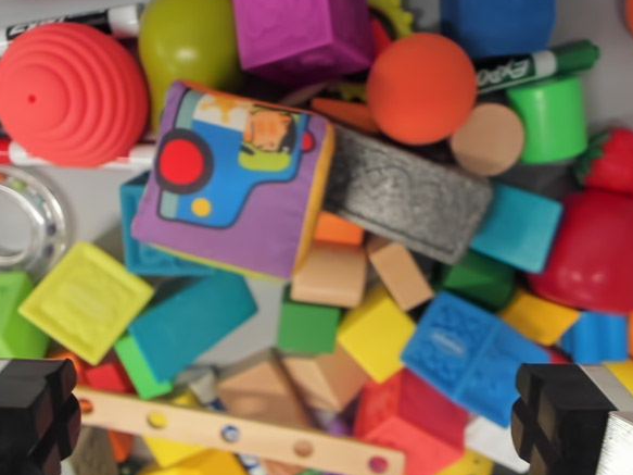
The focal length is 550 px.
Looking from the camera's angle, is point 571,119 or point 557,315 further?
point 557,315

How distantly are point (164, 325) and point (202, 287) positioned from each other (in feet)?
0.107

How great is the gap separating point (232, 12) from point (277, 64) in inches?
1.34

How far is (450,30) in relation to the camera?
32.8 centimetres

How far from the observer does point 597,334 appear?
0.378 meters

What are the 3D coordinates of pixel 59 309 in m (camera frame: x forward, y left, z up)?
(0.346, 0.144, -0.040)

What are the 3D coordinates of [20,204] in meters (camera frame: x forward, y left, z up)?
(0.379, 0.181, 0.020)

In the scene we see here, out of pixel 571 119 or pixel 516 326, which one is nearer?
pixel 571 119

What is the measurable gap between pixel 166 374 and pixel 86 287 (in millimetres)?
69

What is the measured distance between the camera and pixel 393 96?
0.303 m

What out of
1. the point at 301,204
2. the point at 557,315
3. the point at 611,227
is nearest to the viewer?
the point at 301,204

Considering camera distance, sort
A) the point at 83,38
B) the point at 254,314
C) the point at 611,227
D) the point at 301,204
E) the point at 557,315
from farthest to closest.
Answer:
1. the point at 254,314
2. the point at 557,315
3. the point at 611,227
4. the point at 83,38
5. the point at 301,204

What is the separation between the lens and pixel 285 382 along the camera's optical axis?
414mm

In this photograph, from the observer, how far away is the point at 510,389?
344 millimetres

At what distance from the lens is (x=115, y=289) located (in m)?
0.355

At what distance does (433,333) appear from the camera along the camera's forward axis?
1.166 feet

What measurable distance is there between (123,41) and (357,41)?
0.134m

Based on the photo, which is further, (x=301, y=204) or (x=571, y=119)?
(x=571, y=119)

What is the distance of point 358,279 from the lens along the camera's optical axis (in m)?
0.365

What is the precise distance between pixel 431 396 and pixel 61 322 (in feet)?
0.729

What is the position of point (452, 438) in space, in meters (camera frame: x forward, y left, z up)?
(0.369, -0.081, -0.120)

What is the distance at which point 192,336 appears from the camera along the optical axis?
379 millimetres

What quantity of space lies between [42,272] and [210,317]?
0.360ft
